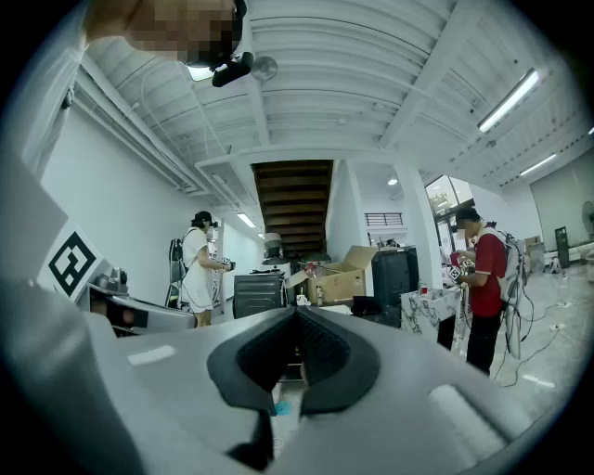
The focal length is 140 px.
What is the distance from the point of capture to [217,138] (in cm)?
129.5

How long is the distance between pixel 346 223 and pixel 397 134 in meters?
1.422

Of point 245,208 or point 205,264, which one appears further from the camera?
point 245,208

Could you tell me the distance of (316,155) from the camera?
1.740 m

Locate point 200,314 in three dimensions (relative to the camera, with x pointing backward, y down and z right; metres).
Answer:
(-1.196, 0.811, -1.000)

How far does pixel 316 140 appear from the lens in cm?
163.7

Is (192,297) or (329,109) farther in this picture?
(329,109)

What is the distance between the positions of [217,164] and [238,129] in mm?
685

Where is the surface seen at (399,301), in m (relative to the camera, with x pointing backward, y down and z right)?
(-1.474, 0.814, 1.321)

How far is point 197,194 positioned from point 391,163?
332.9 centimetres

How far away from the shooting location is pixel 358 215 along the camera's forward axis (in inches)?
65.19

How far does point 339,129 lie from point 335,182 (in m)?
0.948

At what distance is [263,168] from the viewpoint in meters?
2.025

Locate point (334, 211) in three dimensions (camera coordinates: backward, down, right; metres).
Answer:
(-2.612, -0.510, 0.730)

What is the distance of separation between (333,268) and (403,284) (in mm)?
968

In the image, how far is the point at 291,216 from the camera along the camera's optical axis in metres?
2.827

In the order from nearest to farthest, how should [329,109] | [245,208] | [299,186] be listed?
[329,109] < [299,186] < [245,208]

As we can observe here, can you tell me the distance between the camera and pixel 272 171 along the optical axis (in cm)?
205.8

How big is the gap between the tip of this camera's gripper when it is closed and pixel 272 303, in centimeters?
143.7

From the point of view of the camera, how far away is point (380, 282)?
1.590m

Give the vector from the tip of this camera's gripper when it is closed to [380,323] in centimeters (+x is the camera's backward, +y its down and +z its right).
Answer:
(-66.0, 51.7, 56.9)

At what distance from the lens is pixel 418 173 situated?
157.8 centimetres

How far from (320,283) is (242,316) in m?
0.909

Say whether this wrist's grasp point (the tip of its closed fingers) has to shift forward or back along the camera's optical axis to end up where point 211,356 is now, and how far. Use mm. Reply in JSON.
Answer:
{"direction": "back", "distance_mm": 65}

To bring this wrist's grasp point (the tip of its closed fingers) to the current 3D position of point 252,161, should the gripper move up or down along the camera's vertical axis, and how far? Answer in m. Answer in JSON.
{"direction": "up", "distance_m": 1.100}

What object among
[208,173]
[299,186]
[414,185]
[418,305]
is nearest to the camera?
[418,305]

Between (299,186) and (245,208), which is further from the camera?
(245,208)
